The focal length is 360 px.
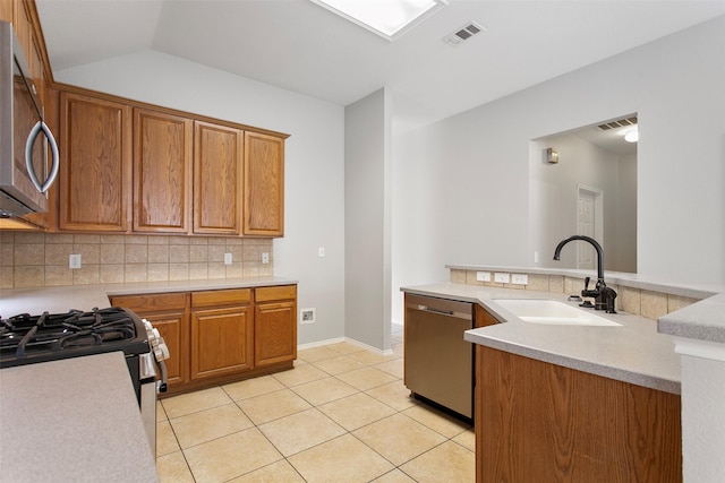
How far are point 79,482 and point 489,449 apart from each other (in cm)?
119

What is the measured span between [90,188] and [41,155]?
165 centimetres

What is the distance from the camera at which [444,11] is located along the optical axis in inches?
104

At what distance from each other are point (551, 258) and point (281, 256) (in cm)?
320

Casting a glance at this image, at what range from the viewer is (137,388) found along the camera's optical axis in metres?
1.13

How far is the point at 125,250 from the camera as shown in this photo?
3.01 metres

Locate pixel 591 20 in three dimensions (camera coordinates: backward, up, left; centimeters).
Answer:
(-276, 171, -177)

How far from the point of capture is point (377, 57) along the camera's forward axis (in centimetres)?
330

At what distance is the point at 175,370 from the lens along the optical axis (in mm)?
2725

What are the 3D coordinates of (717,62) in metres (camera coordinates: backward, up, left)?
(-2.68, 1.35, -2.67)

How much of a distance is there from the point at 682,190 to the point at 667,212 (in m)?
0.19

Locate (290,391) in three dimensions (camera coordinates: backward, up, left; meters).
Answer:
(-2.91, -1.23, 0.59)

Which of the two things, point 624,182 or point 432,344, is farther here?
point 624,182

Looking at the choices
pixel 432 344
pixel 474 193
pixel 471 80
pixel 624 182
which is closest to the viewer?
pixel 432 344

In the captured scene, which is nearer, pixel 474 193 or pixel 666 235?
pixel 666 235

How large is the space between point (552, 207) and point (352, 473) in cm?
376

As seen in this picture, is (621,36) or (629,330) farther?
(621,36)

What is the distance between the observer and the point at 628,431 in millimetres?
910

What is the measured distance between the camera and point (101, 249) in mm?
2910

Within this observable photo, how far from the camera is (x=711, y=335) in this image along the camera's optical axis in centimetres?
65

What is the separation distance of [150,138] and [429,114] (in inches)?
133

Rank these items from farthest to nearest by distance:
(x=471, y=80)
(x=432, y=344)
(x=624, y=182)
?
1. (x=624, y=182)
2. (x=471, y=80)
3. (x=432, y=344)

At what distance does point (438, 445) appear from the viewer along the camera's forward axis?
2.15 metres
